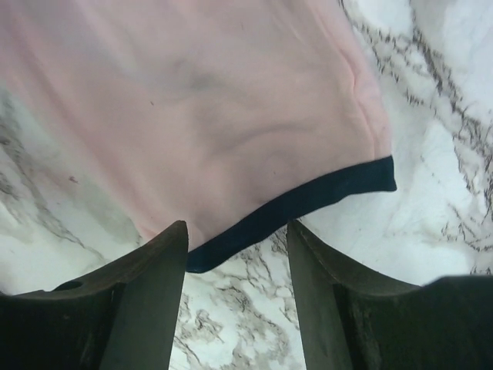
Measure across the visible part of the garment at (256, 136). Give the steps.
Physical size ~ 17.9 cm
Edges: (55, 136), (389, 136)
Size in pixels = 389 - 55 = 334 px
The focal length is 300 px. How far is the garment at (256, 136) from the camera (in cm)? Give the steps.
Distance = focal length * physical size / size in pixels = 300 * 17.9 / 334 = 16.1 cm
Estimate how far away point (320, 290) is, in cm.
8.4
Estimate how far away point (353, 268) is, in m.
0.08
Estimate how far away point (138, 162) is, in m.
0.17
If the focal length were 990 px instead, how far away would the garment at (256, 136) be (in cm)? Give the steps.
Distance = focal length * physical size / size in pixels = 990 * 17.9 / 334 = 53.1 cm
